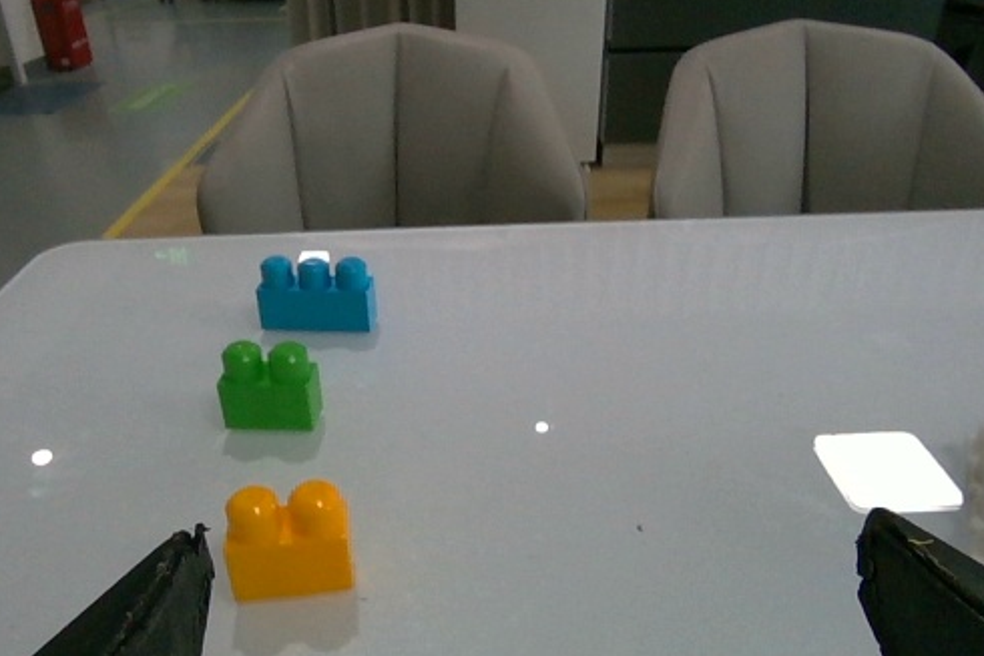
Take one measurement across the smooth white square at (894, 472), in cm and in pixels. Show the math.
Physical span ≈ 7.0 cm
Opposite edges: (828, 472), (946, 472)
Span in pixels = 946 - 828 = 118 px
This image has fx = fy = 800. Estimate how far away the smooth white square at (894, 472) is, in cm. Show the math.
Depth = focal length · physical span / span in pixels = 800 · 7.0 / 118 = 47.5 cm
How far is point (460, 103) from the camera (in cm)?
102.9
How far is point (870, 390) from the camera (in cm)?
57.7
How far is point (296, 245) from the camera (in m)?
0.850
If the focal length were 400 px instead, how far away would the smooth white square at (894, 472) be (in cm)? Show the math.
Depth = focal length · physical span / span in pixels = 400 · 7.0 / 118 = 23.7 cm
